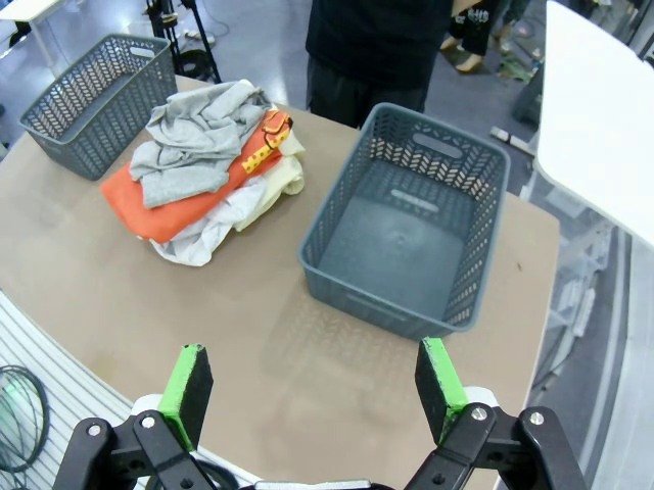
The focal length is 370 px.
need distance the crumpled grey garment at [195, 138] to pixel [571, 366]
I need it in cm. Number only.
168.4
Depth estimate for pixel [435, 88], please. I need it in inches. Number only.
80.5
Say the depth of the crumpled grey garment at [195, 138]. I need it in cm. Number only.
47.8
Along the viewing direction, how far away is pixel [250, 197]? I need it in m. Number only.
0.525
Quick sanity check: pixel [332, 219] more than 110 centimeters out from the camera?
nope
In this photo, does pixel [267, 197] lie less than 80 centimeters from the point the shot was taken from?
yep
